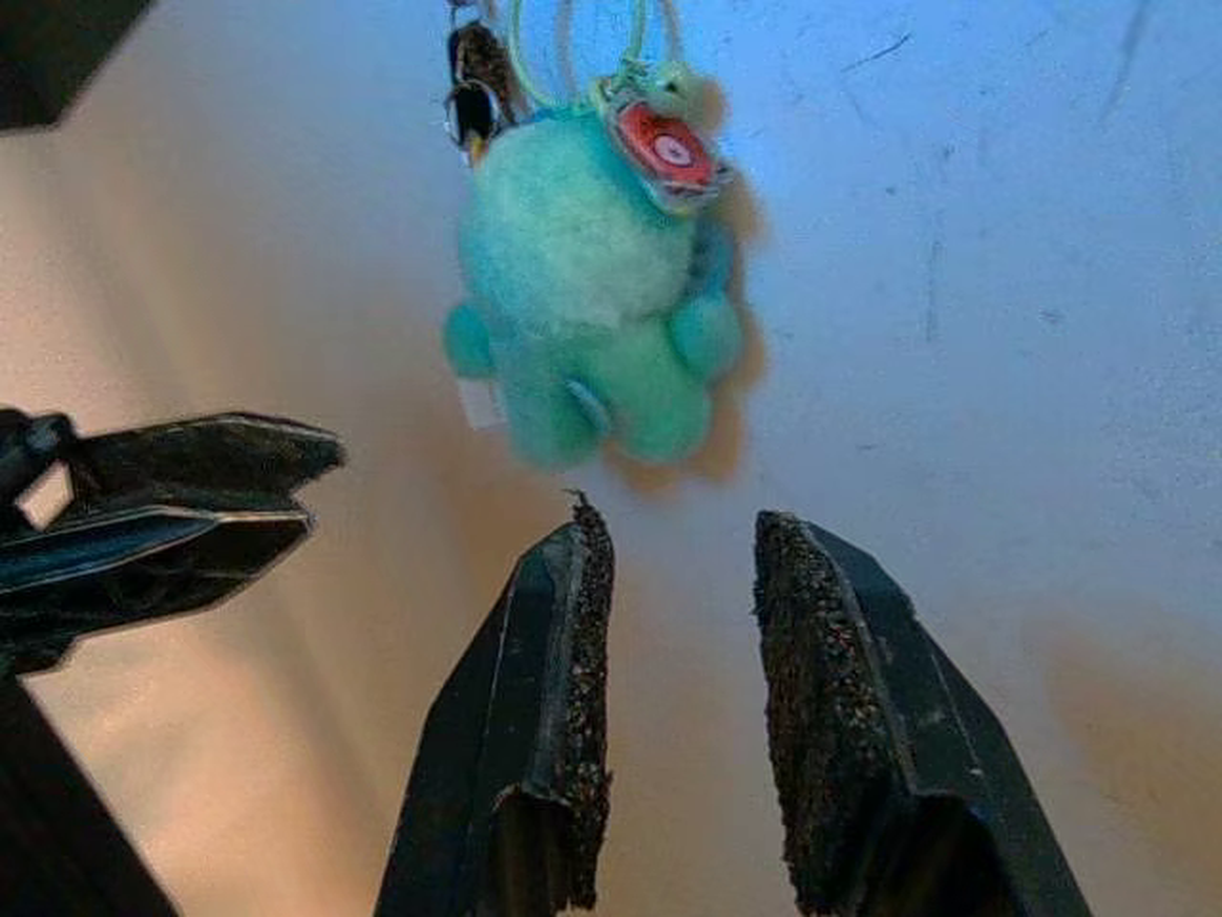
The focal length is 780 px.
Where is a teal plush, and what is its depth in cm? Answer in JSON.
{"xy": [600, 319], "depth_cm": 18.7}
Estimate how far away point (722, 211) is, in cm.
19.0
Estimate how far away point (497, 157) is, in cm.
19.1
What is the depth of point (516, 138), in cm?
19.1
